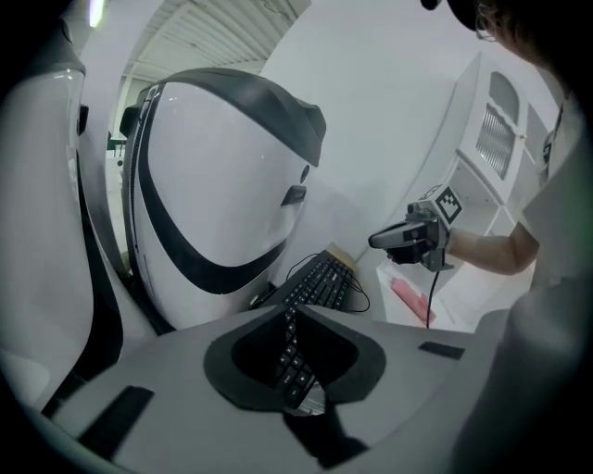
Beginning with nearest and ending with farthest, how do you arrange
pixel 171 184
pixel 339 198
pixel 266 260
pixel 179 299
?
pixel 171 184
pixel 179 299
pixel 266 260
pixel 339 198

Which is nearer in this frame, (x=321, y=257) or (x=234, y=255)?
(x=234, y=255)

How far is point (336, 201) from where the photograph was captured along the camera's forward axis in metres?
0.682

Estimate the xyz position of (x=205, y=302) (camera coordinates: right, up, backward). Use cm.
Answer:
(-23.3, -17.1, -30.6)

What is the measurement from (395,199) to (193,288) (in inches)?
32.22

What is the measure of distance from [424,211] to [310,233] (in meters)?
0.603

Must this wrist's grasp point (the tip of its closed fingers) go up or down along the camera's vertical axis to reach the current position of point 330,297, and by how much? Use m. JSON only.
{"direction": "down", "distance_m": 0.095}

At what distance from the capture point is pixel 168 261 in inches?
9.48

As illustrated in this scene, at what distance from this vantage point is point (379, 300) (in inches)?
12.67

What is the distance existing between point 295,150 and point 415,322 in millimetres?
553

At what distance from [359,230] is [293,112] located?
602 mm

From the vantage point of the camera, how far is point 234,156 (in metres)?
0.189

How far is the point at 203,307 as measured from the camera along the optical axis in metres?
0.314

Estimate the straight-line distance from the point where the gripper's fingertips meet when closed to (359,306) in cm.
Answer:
32.1

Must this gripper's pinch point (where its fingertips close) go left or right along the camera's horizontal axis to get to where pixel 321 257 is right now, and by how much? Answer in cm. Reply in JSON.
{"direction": "right", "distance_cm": 8.0}

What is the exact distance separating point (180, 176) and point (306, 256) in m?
0.740

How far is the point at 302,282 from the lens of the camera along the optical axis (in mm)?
319

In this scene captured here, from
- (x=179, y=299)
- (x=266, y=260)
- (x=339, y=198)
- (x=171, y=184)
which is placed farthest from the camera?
(x=339, y=198)

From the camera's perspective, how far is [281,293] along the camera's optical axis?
0.880 feet

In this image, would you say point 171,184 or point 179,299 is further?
point 179,299

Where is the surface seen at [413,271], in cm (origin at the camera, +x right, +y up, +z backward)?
(55.3, -16.6, -53.2)

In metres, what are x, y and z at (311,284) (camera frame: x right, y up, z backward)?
(0.039, -0.116, -0.324)

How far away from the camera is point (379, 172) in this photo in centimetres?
56.4

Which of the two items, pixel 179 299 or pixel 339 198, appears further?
pixel 339 198

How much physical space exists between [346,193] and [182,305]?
77.5cm

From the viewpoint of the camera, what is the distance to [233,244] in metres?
0.277

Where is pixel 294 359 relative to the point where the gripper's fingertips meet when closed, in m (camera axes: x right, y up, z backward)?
(-0.010, -0.129, -0.058)
